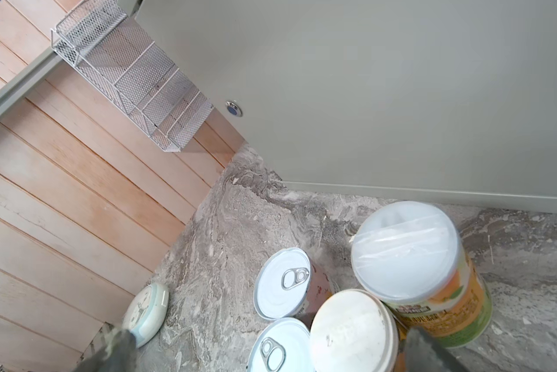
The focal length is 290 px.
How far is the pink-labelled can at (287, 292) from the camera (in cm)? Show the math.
Real size ≈ 6.7 cm
Edges: (269, 320), (310, 261)
Apparent size = √((310 - 269)² + (320 - 261)²) = 72 px
Depth = focal length × real size / apparent size = 290 × 6.7 / 72 = 27.0 cm
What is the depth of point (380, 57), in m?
0.213
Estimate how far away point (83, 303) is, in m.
0.666
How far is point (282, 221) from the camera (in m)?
0.472
